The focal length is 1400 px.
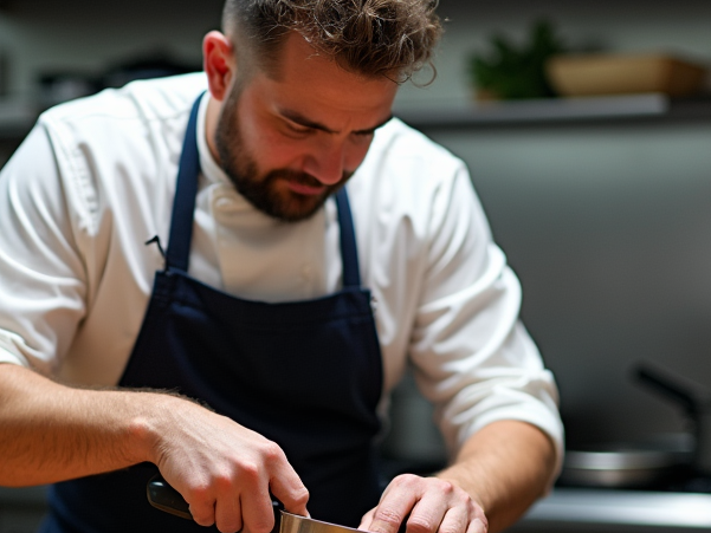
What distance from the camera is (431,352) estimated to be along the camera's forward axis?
6.24ft

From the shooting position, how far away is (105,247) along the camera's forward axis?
69.8 inches

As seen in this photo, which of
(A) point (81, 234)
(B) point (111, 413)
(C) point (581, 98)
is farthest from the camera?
(C) point (581, 98)

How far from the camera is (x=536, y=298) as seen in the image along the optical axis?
3022 millimetres

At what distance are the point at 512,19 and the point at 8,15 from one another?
1.28 meters

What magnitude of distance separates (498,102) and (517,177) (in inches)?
11.0

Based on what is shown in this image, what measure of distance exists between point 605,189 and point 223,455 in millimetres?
1762

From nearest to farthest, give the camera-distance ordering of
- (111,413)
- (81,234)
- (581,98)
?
(111,413), (81,234), (581,98)

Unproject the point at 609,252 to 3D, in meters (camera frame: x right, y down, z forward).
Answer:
(0.54, -0.03, 2.95)

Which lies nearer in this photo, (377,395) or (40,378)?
(40,378)

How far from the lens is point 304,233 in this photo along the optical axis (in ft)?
6.01

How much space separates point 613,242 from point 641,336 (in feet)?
0.67

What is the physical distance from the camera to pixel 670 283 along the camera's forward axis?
9.53 ft

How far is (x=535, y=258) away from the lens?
119 inches

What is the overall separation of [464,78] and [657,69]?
0.59 metres

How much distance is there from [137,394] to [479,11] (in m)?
1.75

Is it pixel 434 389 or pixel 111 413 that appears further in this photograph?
pixel 434 389

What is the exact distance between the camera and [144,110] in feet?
6.13

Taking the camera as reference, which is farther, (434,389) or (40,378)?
(434,389)

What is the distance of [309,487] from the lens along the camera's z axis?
1.78m

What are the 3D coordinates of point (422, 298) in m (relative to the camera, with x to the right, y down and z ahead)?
(0.09, 0.04, 1.92)

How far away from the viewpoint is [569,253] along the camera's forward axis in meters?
2.99

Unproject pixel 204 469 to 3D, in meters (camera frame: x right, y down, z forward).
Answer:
(-0.15, 0.20, 1.36)
